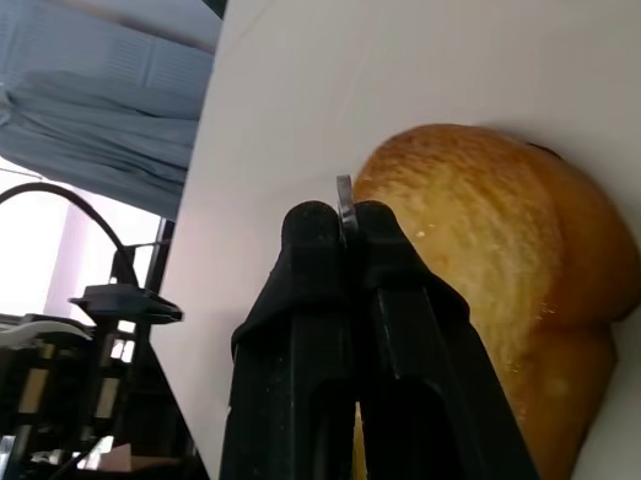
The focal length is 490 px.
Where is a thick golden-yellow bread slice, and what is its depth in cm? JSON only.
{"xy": [516, 228], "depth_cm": 11.7}
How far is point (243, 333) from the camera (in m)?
0.067
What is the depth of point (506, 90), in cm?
15.6
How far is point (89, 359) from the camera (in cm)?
26.3
